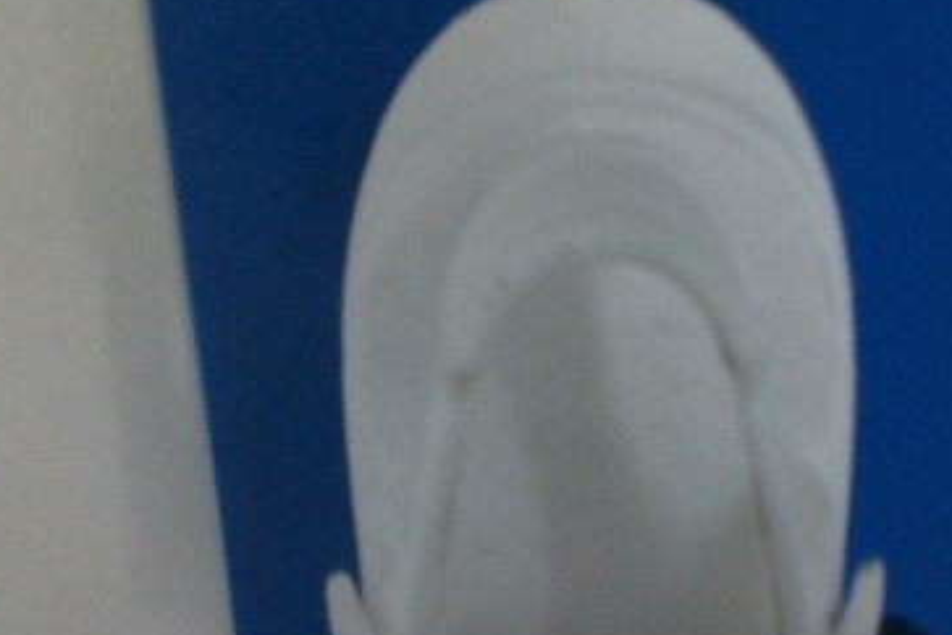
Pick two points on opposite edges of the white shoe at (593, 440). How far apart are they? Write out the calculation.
Physical size: about 5.8 cm
Endpoints: (349, 446), (849, 435)
Size in pixels = sqrt((849 - 349)^2 + (446 - 435)^2) = 500 px
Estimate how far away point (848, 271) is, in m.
0.136
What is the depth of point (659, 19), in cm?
12.6
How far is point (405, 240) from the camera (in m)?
0.129
